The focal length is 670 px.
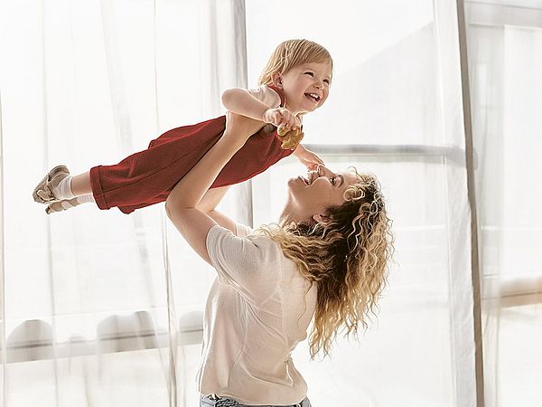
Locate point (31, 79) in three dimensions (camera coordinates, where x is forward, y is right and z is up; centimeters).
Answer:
(187, -67, 35)

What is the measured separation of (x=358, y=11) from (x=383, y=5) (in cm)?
9

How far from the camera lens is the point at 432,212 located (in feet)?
7.61

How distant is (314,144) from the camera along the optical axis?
2.23 m

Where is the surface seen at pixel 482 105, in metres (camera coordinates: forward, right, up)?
(2.25, 0.71, 0.33)

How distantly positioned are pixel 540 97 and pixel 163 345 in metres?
1.50

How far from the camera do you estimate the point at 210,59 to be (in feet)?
6.70

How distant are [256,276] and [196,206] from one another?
0.82ft

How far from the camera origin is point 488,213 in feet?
7.46

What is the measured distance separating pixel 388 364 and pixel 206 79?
116 cm

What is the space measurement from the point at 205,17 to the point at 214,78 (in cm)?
19

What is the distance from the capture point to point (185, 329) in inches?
80.6

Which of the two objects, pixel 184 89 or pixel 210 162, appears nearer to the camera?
pixel 210 162

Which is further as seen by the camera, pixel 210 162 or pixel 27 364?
pixel 27 364

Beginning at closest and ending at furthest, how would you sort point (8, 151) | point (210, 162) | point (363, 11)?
1. point (210, 162)
2. point (8, 151)
3. point (363, 11)

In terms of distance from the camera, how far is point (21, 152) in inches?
73.5

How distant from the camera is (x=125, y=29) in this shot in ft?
6.40

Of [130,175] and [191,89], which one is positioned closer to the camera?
[130,175]

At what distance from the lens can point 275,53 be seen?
1.49m

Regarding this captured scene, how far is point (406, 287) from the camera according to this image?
91.4 inches

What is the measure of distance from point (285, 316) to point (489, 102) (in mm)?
1198

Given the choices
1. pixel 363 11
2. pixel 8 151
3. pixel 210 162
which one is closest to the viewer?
pixel 210 162

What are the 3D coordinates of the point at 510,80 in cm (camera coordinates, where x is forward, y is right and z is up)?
(226, 81, 41)
